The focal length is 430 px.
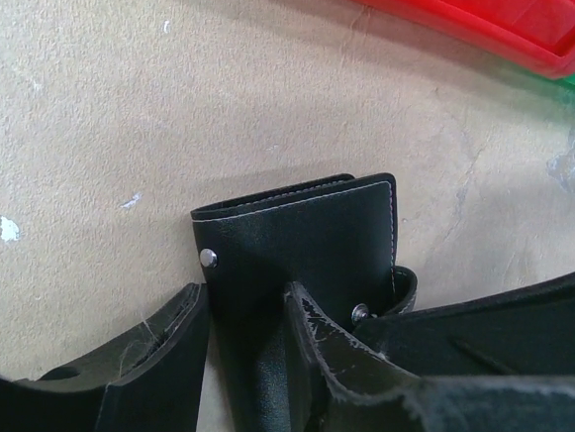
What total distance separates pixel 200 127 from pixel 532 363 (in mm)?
126

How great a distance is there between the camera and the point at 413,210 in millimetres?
195

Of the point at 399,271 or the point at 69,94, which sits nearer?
the point at 69,94

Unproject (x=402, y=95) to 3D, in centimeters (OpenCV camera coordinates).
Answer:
(4.9, -5.2, 18.6)

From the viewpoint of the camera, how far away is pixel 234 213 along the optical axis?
141 millimetres

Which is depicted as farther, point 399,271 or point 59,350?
point 399,271

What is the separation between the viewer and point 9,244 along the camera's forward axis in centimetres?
12.3

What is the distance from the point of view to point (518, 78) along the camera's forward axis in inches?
8.65

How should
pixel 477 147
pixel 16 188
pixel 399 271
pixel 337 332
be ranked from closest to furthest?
1. pixel 337 332
2. pixel 16 188
3. pixel 399 271
4. pixel 477 147

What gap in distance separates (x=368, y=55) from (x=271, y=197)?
0.244 feet

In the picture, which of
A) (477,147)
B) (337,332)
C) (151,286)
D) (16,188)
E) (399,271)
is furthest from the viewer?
(477,147)

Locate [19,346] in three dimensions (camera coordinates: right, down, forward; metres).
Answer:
(-0.083, 0.040, 0.126)

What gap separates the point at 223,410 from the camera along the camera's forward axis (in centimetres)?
16.0

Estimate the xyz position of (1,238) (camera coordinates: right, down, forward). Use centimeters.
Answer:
(-8.5, 0.7, 12.2)

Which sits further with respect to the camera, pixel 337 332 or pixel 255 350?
pixel 255 350

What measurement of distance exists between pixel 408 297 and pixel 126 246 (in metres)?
0.11

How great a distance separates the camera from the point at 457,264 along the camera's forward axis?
211 mm

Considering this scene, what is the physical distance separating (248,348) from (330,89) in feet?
0.34

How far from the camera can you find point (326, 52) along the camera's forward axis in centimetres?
16.7

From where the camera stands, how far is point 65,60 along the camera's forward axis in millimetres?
126

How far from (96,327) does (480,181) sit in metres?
0.18

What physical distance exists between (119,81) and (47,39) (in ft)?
0.07

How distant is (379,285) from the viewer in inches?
6.59
